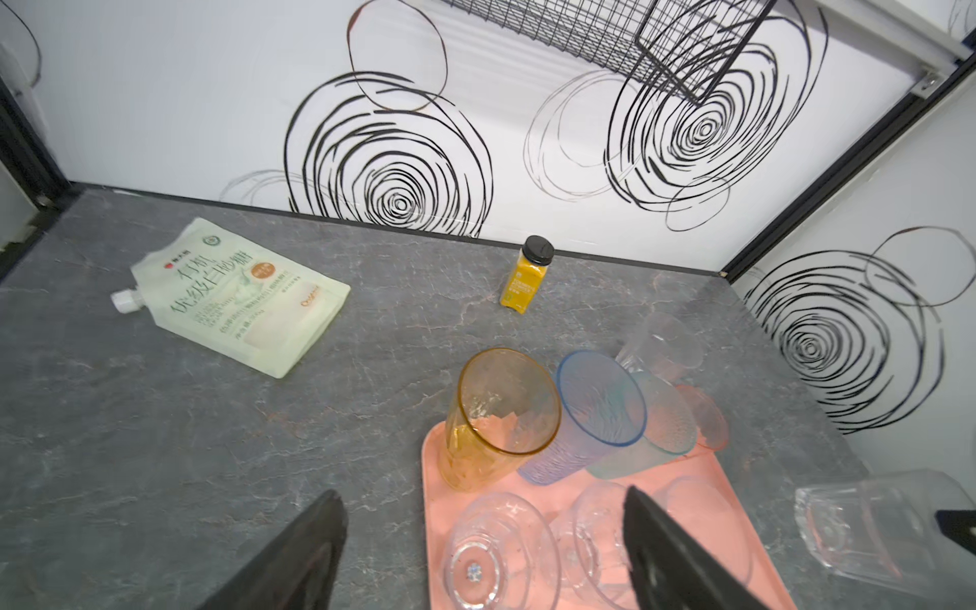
Judging from the image, the pale pouch is about 21 centimeters long.
From the camera's viewpoint, the farther of the pale pouch and the pink tray is the pale pouch.
Straight-line distance, the pale pouch seen at [225, 293] to the pink tray seen at [445, 502]: 32 centimeters.
